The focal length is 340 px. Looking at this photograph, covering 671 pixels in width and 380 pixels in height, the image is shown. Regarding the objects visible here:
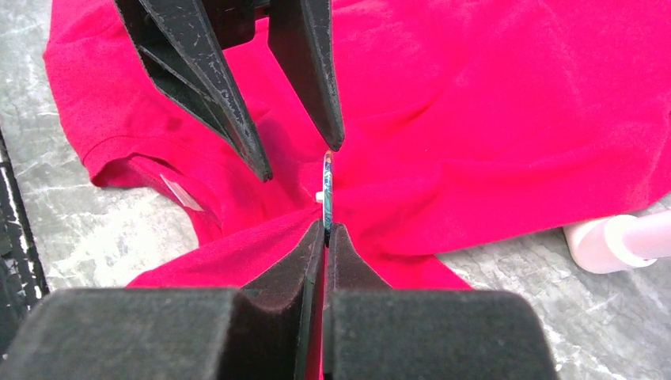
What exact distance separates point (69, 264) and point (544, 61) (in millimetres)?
410

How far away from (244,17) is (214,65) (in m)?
0.06

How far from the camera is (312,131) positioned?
0.29 metres

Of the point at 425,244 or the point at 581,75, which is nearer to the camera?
the point at 425,244

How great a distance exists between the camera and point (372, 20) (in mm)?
331

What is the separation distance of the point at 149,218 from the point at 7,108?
0.555ft

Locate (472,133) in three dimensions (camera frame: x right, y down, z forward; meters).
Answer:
(0.108, -0.045, 0.282)

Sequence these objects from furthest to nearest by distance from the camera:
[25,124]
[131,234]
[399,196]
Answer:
[25,124] > [131,234] > [399,196]

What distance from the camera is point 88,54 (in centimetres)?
29.8

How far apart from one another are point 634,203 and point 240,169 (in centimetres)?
29.1

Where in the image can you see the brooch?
(327, 190)

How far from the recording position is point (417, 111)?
0.29 m

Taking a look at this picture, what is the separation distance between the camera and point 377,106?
294 millimetres

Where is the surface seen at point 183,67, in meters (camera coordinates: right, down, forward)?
(-0.069, -0.053, 0.149)

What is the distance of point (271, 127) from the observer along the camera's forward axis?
0.28m

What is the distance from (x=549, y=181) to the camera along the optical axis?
0.799 ft

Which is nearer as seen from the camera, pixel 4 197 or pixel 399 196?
pixel 399 196

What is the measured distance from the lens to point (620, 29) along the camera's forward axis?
0.33m
